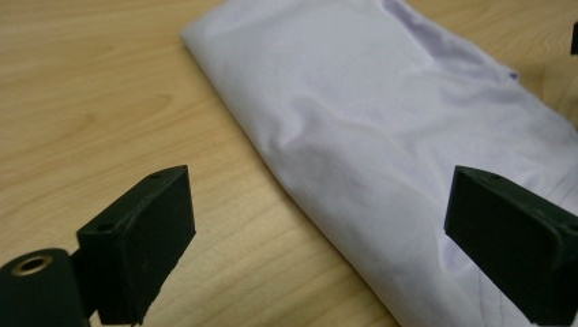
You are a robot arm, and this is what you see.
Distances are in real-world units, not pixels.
**Quick check: how far is the point at (x=517, y=277) from the point at (x=90, y=195)? No need to be exact.**
Looks like 0.16 m.

**Quick check: how far is the point at (x=502, y=229) from the point at (x=556, y=30)? No need to be exact.**
Looks like 0.36 m.

**Quick check: how far is the point at (x=169, y=119) from the point at (x=267, y=176)? No need to be exact.**
Looks like 0.07 m.

**What's the distance to the point at (x=90, y=195) from the camera position? No need to be exact.**
Approximately 0.14 m.

**Tell me which of the point at (x=517, y=277) and the point at (x=267, y=176) sits nearer to the lens.**
The point at (x=517, y=277) is the nearer one.

